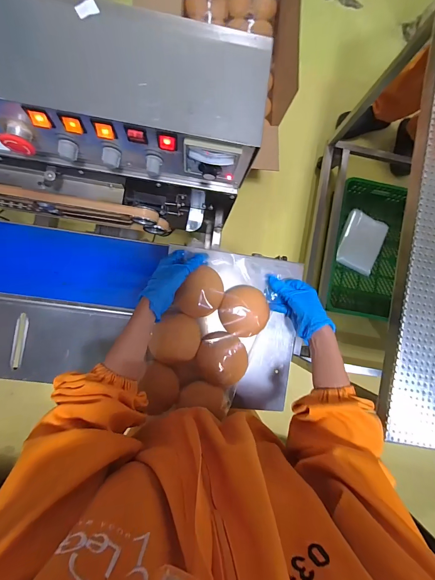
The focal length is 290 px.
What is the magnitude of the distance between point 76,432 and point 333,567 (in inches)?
11.07

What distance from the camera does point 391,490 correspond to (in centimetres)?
34.1

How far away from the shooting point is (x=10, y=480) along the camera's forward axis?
292 millimetres

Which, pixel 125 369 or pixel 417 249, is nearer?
pixel 125 369

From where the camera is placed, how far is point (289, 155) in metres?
1.38

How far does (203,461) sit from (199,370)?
0.26 meters

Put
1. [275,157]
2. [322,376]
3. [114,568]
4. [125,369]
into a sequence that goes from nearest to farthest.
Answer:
[114,568] → [125,369] → [322,376] → [275,157]

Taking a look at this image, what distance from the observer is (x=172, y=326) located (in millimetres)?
557

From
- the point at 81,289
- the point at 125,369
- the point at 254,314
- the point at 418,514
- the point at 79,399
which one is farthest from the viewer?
the point at 418,514

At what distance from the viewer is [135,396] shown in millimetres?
407

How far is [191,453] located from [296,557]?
0.13 meters

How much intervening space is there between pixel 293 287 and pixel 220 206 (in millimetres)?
273

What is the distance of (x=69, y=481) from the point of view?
10.91 inches

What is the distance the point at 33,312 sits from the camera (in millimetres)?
560

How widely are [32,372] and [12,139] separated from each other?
405 mm

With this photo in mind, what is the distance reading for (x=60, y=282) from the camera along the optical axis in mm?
887

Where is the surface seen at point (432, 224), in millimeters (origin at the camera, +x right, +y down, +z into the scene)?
(430, -131, 578)

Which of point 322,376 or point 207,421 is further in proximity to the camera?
point 322,376

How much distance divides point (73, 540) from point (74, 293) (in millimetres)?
793

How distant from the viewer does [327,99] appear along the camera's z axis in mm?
1429

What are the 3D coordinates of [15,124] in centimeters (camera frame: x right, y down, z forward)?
(-25.8, -21.1, 36.8)

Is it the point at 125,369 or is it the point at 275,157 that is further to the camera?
the point at 275,157

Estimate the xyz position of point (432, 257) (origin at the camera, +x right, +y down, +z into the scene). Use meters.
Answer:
(0.427, -0.064, 0.575)
